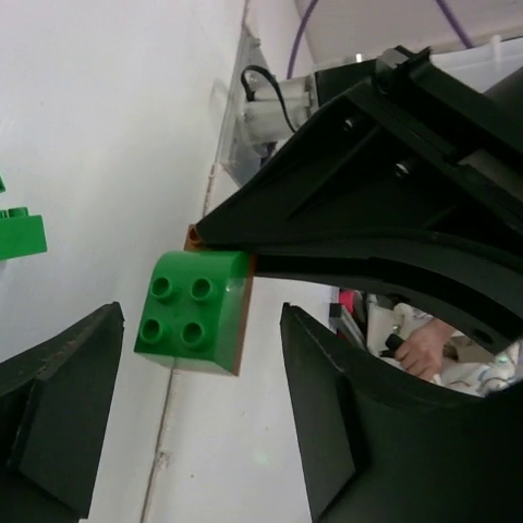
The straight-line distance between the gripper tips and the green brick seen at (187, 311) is 0.004 m.
